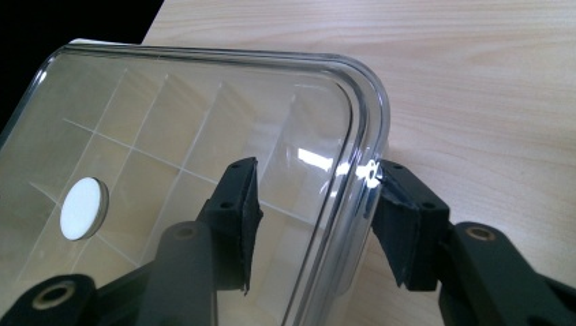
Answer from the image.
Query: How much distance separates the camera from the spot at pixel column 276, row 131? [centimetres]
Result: About 21.8 cm from the camera.
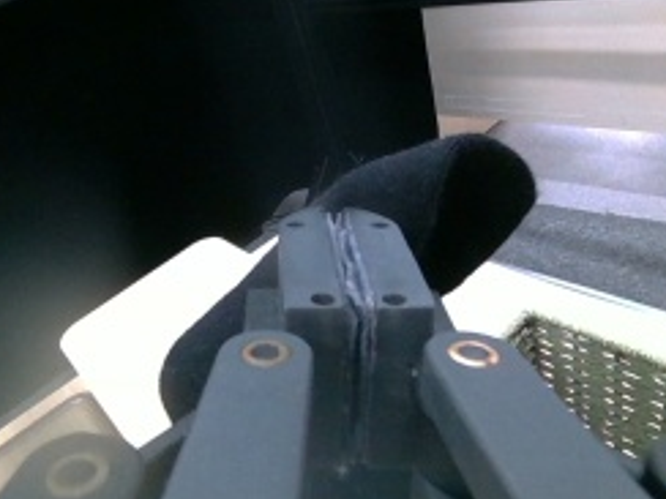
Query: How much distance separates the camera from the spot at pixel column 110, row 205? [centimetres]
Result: About 142.0 cm from the camera.
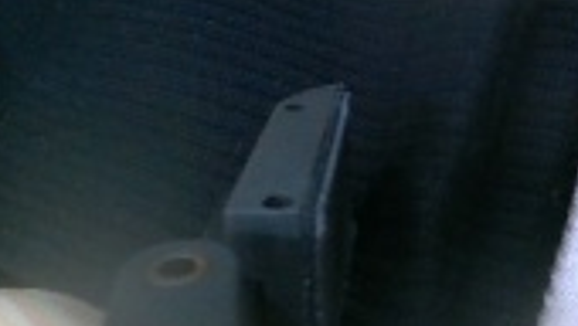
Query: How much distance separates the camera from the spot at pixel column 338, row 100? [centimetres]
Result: About 9.3 cm from the camera.
